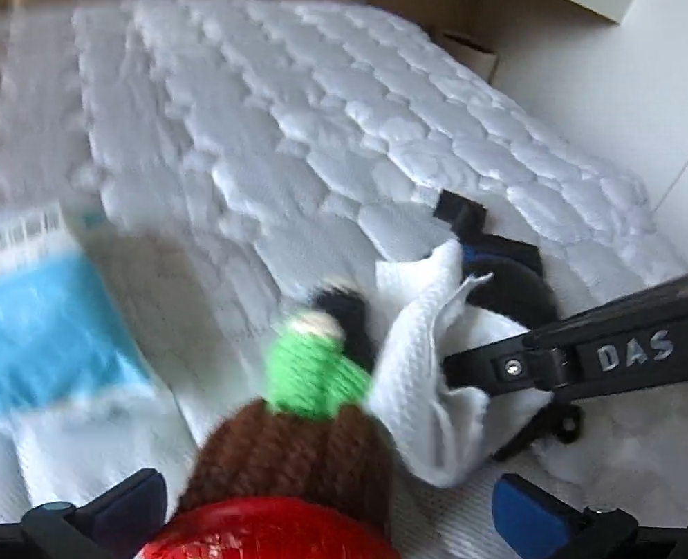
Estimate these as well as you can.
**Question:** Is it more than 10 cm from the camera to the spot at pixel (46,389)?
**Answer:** yep

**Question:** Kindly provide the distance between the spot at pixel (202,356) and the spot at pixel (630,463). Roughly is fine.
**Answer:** 23 cm

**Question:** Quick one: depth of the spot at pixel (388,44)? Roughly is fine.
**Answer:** 60 cm

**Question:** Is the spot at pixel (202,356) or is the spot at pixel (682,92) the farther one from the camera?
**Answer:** the spot at pixel (682,92)

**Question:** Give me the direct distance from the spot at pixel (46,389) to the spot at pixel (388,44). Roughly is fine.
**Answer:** 57 cm

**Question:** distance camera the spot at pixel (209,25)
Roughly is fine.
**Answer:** 51 cm

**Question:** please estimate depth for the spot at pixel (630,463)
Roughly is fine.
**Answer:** 24 cm

